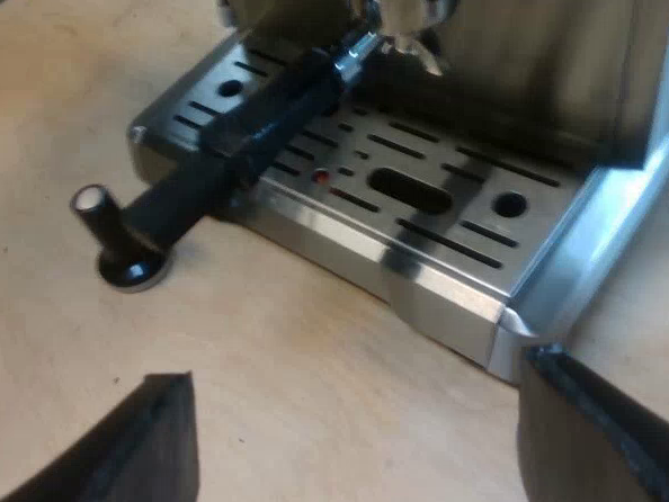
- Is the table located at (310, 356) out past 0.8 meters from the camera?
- no
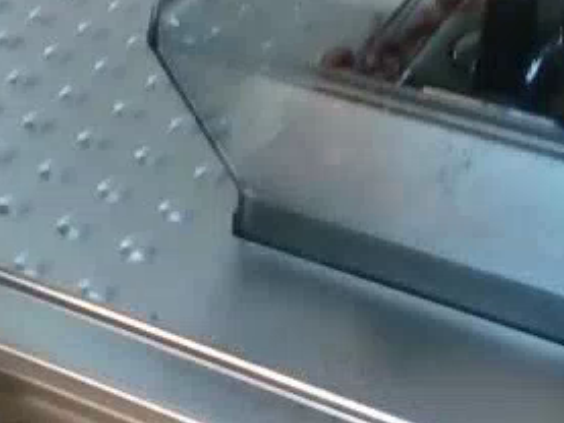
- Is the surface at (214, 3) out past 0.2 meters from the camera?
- yes
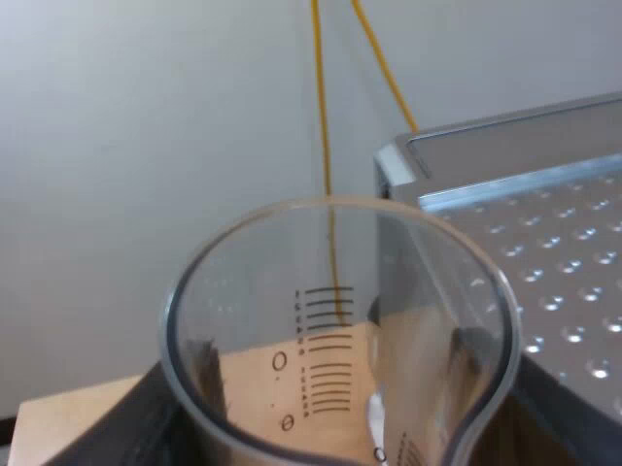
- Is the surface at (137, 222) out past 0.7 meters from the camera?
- yes
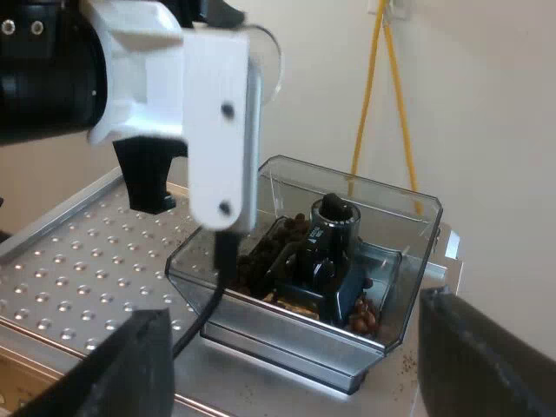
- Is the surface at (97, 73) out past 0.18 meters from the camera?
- yes
